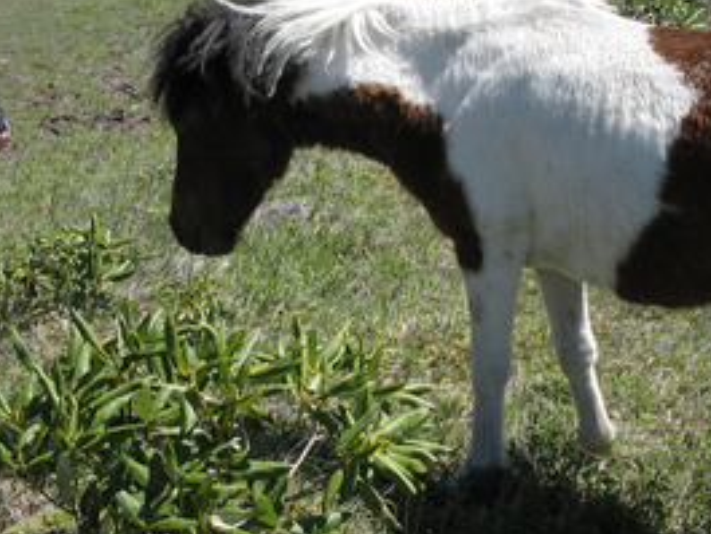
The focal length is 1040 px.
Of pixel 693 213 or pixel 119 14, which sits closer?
pixel 693 213

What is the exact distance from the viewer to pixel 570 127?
3.28 meters

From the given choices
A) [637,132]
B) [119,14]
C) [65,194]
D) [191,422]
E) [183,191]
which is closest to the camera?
[191,422]

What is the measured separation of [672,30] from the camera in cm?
346

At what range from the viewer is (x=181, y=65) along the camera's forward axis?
358cm

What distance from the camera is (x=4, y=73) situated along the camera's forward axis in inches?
348

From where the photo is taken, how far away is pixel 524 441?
159 inches

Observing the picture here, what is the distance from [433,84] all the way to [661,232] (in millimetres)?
836

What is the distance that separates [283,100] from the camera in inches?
142

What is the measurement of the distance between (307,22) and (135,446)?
5.41ft

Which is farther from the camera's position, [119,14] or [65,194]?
[119,14]

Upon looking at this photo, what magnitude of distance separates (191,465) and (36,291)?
2.59 metres

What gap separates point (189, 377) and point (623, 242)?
4.82 ft

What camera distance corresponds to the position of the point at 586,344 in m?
3.83

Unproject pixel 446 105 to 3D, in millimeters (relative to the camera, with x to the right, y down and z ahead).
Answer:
(289, -523, 3425)

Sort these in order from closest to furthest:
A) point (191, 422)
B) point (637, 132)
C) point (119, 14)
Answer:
point (191, 422), point (637, 132), point (119, 14)

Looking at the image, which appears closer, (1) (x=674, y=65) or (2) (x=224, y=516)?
(2) (x=224, y=516)

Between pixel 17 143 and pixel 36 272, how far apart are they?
295 cm

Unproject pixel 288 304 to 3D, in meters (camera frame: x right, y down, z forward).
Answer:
(-0.31, 0.17, 4.80)

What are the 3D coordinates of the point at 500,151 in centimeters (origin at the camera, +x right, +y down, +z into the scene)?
(45, -37, 336)

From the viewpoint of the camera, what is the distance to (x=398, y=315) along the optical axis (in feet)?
15.9

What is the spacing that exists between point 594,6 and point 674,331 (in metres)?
1.95

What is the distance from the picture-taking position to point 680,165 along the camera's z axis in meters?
3.18
